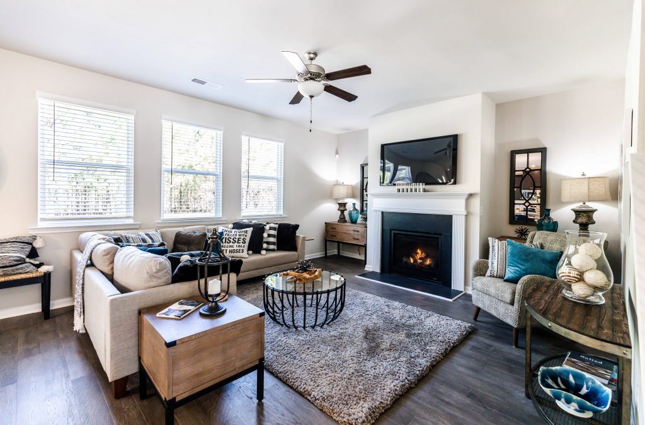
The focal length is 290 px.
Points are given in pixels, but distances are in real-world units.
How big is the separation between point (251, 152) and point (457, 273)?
149 inches

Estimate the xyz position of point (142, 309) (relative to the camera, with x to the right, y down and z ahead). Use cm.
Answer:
(-116, 62, 187)

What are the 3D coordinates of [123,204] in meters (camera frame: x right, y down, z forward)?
(-2.57, -0.10, 3.78)

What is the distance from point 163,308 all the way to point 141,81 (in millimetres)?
3182

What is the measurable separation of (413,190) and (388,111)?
4.51 ft

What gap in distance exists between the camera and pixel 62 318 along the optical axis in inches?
120

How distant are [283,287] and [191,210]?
8.15 feet

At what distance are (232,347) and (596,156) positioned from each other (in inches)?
178

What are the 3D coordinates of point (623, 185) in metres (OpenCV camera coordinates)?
(1.87, -0.17, 1.81)

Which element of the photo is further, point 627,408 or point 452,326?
point 452,326

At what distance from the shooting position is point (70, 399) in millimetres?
1837

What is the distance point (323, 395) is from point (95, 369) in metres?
1.70

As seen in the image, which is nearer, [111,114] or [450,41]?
[450,41]

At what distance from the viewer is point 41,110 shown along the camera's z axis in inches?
125

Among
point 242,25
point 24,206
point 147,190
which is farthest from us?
point 147,190

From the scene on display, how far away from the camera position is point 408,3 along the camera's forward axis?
2.18 m

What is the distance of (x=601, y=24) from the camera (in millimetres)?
2373

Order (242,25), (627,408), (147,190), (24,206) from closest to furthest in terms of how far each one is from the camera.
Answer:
(627,408) < (242,25) < (24,206) < (147,190)

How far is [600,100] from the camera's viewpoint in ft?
11.6

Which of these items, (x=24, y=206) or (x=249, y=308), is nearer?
(x=249, y=308)

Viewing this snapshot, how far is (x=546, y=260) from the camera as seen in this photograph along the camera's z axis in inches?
107

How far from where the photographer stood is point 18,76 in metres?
3.03

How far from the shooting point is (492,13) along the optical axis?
228cm
